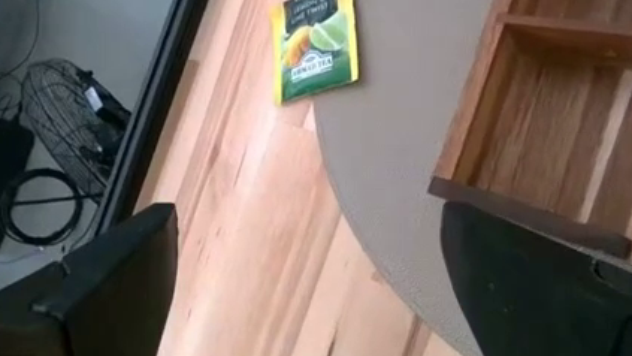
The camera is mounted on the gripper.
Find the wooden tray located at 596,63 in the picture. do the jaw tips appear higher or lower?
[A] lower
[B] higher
[A] lower
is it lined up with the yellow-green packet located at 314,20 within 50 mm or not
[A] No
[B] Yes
[B] Yes
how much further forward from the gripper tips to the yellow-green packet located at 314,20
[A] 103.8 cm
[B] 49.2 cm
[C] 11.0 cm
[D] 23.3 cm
[D] 23.3 cm
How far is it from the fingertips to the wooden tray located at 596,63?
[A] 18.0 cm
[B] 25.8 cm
[A] 18.0 cm
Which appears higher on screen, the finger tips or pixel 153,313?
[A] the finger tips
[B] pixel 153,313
[A] the finger tips
